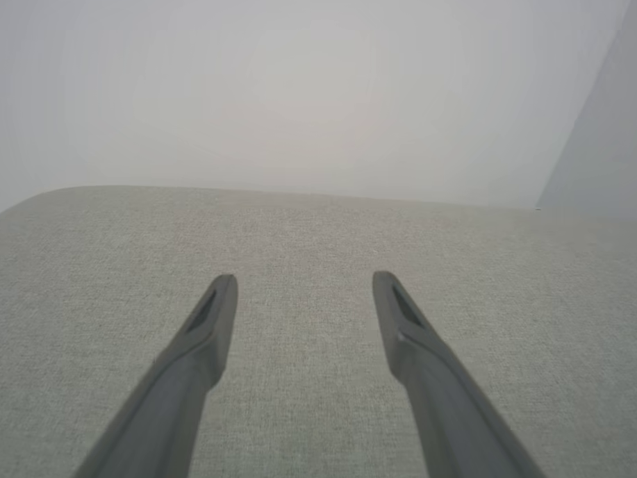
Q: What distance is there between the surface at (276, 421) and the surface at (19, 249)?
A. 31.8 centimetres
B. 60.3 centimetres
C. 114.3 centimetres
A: A
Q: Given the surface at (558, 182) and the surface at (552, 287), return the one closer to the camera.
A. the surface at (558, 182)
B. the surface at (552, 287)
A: B
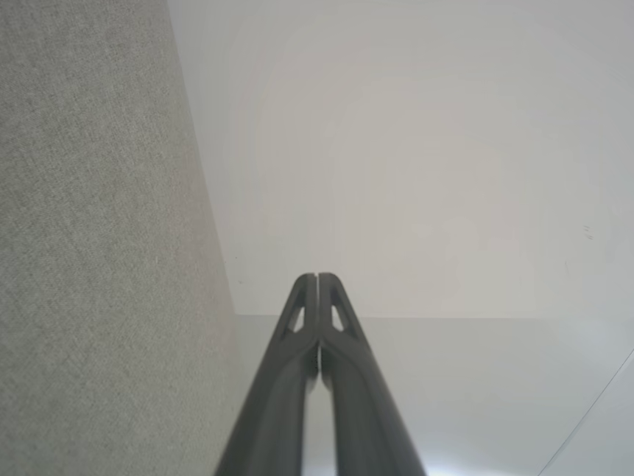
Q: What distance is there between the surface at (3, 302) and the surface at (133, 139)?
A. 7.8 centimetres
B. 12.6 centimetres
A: B
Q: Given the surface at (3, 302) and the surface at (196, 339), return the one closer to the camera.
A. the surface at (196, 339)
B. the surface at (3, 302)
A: B
